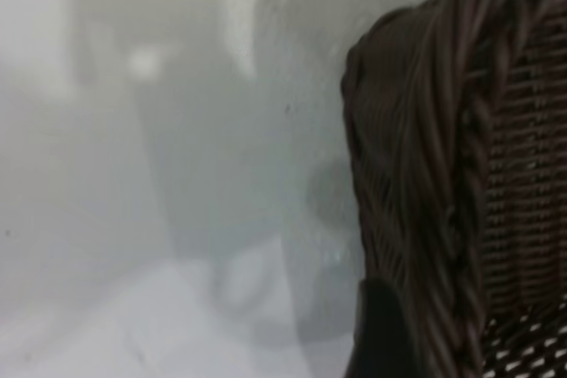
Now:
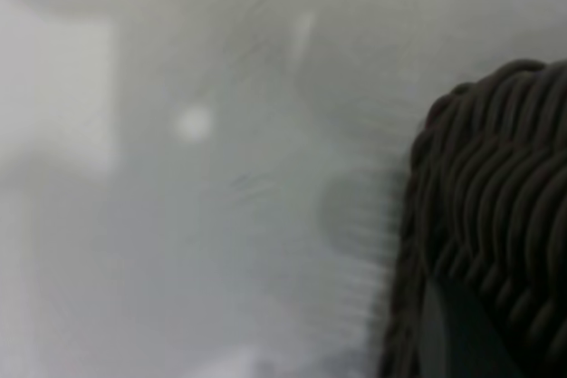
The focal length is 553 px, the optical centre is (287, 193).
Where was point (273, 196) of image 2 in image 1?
[313, 134]
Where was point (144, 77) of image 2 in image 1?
[223, 35]
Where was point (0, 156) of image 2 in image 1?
[114, 92]
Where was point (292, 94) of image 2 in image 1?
[332, 53]
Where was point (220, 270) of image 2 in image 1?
[270, 192]
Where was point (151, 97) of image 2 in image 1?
[227, 51]
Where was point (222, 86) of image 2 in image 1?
[280, 44]
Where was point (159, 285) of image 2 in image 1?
[224, 200]
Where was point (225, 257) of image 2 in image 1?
[274, 182]
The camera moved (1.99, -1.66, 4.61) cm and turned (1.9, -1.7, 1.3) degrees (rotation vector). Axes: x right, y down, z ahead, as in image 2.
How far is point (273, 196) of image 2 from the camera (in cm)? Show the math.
Match in image 1: (313, 134)
Lens distortion: small
Without the rotation = (313, 134) rotated by (-1.9, 1.7, -1.3) degrees = (328, 152)
Shift in x = 328 - 273 = 55 px
Pixels from centre = 328 - 287 = 41 px
Depth = (focal length · move right - pixels from centre · move ahead) / shift = (553 · 1.99 - 41 · 4.61) / 55 = (1100.47 - 189.01) / 55 = 911.46 / 55 = 16.6 cm
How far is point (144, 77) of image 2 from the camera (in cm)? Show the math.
Match in image 1: (223, 35)
Lens distortion: small
Without the rotation = (223, 35) rotated by (-1.9, 1.7, -1.3) degrees = (237, 56)
Shift in x = 237 - 144 = 93 px
Pixels from centre = 237 - 287 = -50 px
Depth = (focal length · move right - pixels from centre · move ahead) / shift = (553 · 1.99 - (-50) · 4.61) / 93 = (1100.47 - (-230.5)) / 93 = 1330.97 / 93 = 14.3 cm
